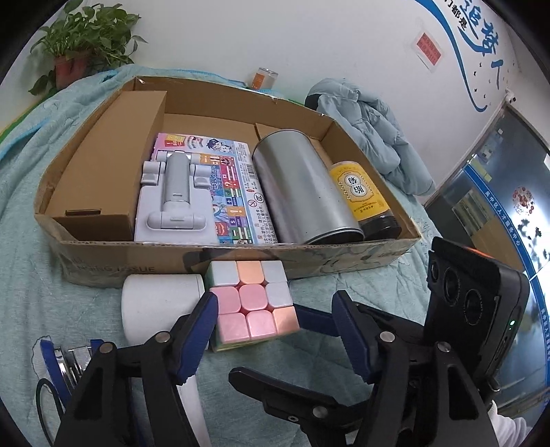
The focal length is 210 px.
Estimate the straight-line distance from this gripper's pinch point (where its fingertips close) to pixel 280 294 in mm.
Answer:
38

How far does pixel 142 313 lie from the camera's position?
0.117 m

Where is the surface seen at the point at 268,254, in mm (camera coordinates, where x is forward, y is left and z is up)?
(175, 6, -13)

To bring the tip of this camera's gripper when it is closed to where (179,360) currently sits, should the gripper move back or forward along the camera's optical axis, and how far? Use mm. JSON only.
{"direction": "back", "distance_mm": 69}

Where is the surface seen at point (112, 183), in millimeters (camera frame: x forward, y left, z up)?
(140, 141, 48)

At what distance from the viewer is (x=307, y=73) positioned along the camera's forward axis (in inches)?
31.57

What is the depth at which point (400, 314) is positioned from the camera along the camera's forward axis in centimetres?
29.1

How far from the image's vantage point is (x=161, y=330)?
0.396ft

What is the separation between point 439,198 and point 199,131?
2.989 metres

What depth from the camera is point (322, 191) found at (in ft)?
0.730

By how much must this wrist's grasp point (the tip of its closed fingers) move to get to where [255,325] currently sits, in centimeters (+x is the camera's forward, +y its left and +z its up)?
(1.4, 1.4, -2.8)

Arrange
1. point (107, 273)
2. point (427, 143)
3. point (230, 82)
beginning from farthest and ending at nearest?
point (427, 143)
point (230, 82)
point (107, 273)

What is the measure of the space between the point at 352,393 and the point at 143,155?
0.351 m

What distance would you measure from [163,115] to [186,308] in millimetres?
336

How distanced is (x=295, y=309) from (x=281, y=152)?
18.9 cm

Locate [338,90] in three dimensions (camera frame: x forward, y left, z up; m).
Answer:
(0.542, -0.206, 0.477)

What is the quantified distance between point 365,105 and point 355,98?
5.2 cm

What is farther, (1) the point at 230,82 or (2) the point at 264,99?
(1) the point at 230,82

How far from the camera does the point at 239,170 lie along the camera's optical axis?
267mm

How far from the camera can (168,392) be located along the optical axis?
0.044 m

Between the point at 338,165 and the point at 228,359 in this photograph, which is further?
the point at 338,165

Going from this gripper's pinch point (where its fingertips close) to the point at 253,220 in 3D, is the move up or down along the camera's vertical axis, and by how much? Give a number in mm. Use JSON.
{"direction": "up", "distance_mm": 54}

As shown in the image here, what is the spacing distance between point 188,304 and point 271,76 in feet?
3.133

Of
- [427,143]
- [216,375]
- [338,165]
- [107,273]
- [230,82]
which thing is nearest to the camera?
[107,273]

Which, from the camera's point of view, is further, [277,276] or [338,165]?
[338,165]

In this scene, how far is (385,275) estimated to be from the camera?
33.3 cm

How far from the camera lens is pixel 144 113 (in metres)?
0.212
